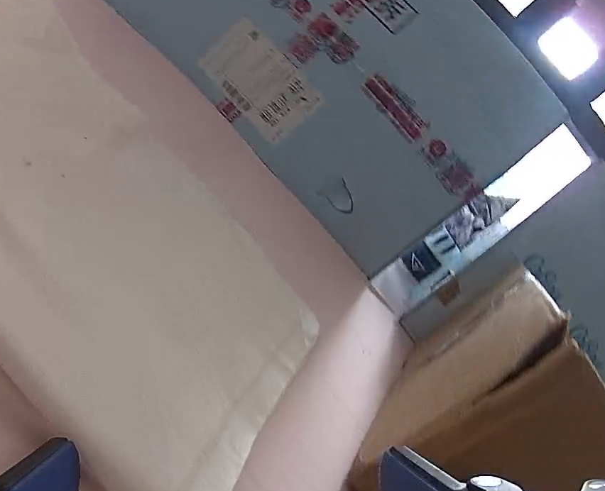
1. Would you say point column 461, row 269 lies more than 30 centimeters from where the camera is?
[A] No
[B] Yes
[B]
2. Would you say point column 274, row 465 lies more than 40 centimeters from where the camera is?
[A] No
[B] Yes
[A]
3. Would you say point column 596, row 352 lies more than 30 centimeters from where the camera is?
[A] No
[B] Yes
[B]
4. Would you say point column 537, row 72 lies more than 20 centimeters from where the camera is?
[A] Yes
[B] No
[A]
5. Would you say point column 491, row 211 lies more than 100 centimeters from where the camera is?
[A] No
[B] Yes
[A]
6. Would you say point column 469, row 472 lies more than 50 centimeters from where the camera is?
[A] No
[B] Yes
[A]
